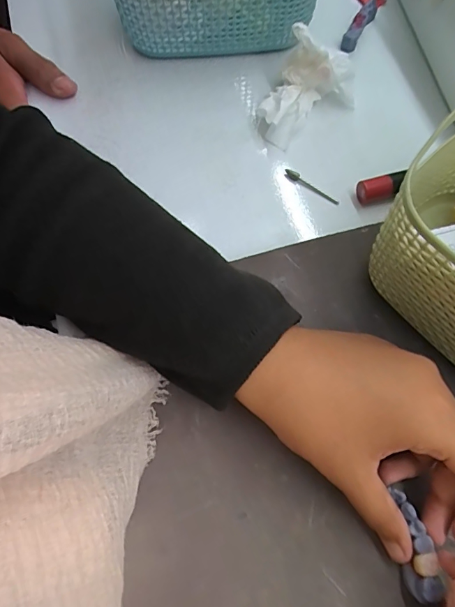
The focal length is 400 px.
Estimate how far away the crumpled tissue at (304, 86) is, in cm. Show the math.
Edges: (328, 48), (284, 150)
Real span ≈ 8.1 cm
Apparent span = √((328 − 284)² + (150 − 48)²) = 111 px
Depth = focal length × real span / apparent span = 400 × 8.1 / 111 = 29.2 cm
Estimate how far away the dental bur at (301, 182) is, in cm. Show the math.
Edges: (285, 173), (338, 202)
Real span ≈ 4.3 cm
Apparent span = √((338 − 285)² + (202 − 173)²) = 60 px
Depth = focal length × real span / apparent span = 400 × 4.3 / 60 = 28.7 cm
